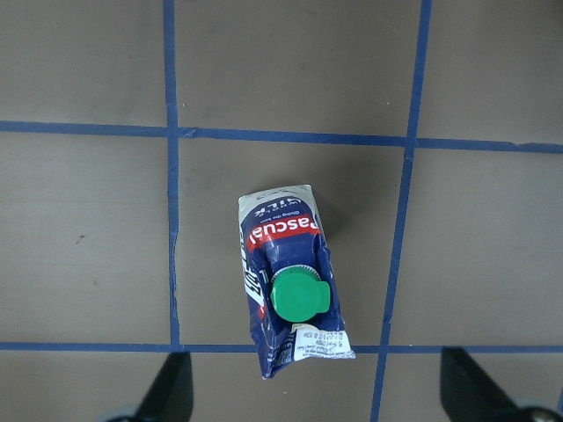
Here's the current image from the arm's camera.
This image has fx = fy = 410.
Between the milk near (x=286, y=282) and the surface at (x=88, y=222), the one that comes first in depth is the milk near (x=286, y=282).
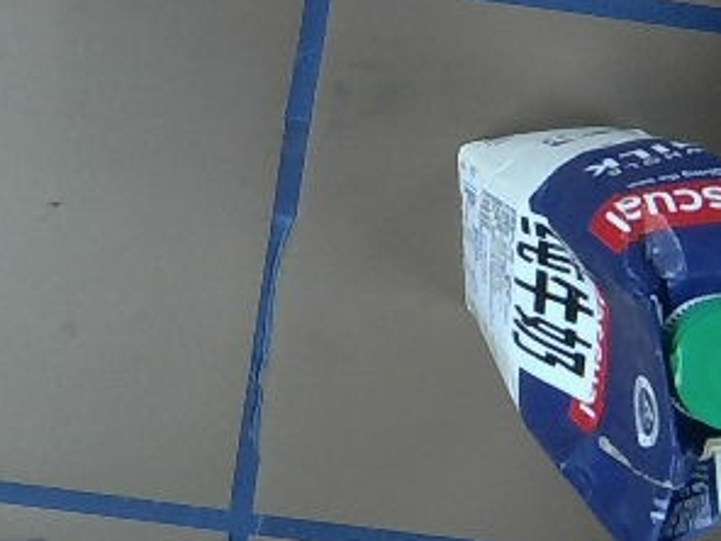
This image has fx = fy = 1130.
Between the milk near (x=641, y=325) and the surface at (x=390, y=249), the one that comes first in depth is the milk near (x=641, y=325).
